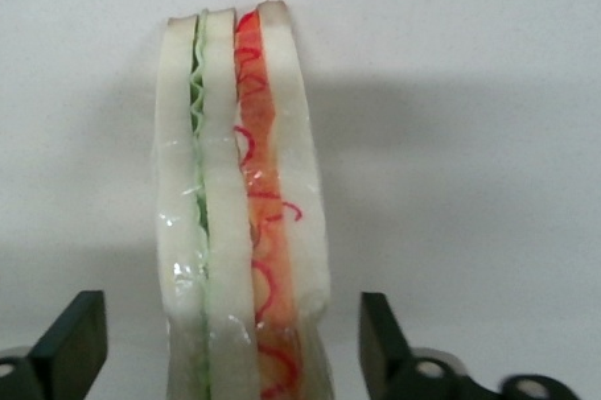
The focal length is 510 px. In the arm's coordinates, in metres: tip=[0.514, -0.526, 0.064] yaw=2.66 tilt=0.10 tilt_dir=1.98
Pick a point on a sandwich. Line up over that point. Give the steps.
Sandwich: pixel (238, 268)
Going straight down, the gripper lands at: (236, 306)
Offset right in the picture ≈ 0.001 m
Offset up in the picture ≈ 0.023 m
Picture right, in the arm's axes = (cos(yaw), sin(yaw)) = (cos(2.66), sin(2.66)) = (-0.886, 0.463)
Picture up, in the arm's axes = (-sin(yaw), cos(yaw)) = (-0.463, -0.886)
Move = offset right · picture right + offset up · picture up = 0.001 · (-0.886, 0.463) + 0.023 · (-0.463, -0.886) = (-0.012, -0.020) m
Target = tip + move = (0.514, -0.526) + (-0.012, -0.020) = (0.502, -0.546) m
Length of the move = √((-0.012)² + (-0.020)²) = 0.023 m
Lined up before moving (within 0.02 m)? 0.023 ≥ 0.02, so no
